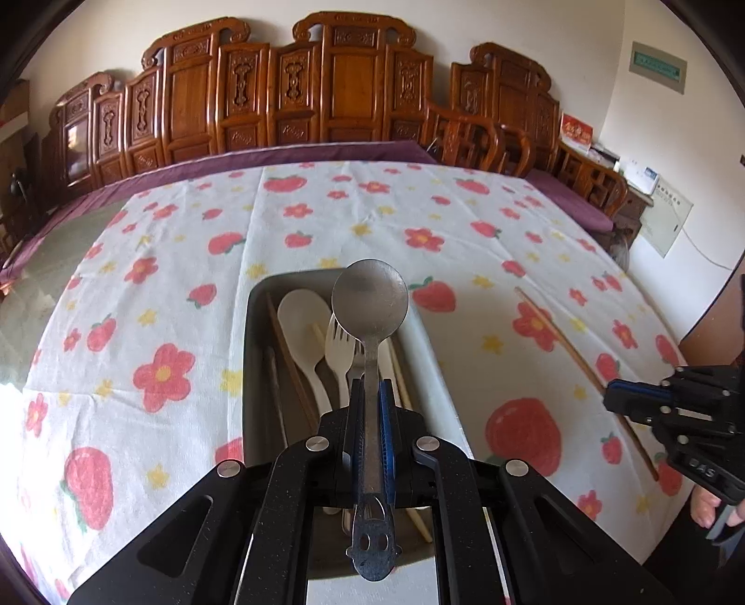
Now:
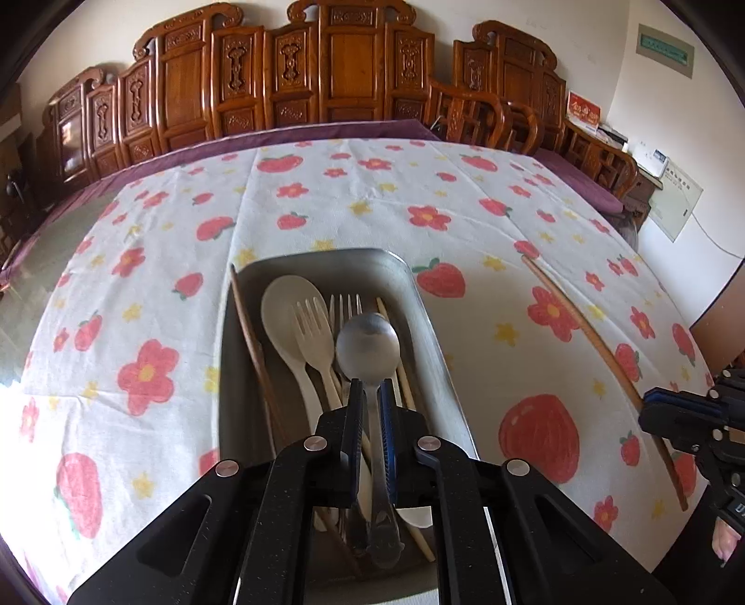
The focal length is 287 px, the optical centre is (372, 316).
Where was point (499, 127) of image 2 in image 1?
[493, 150]
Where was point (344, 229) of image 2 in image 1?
[347, 249]
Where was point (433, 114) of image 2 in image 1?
[430, 136]
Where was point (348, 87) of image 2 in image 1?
[348, 108]
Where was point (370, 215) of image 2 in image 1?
[370, 236]
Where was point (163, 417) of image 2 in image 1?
[180, 413]
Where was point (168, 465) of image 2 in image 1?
[184, 457]
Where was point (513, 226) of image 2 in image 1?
[502, 247]
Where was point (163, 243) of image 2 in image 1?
[175, 254]
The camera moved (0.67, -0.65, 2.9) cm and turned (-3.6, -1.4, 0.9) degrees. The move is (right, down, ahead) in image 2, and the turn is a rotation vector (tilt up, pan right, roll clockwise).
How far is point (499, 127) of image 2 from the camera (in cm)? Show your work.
Match in image 1: (493, 150)
Lens distortion: too large to triangulate
Depth ≈ 59.4 cm
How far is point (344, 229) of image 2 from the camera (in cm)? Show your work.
Match in image 1: (347, 249)
Lens distortion: small
Corrected for the turn = (347, 249) rotated by (3.6, 1.4, -0.9) degrees = (352, 230)
Disparity in x = 352 − 344 = 8 px, too small to triangulate
Depth ≈ 30.1 cm
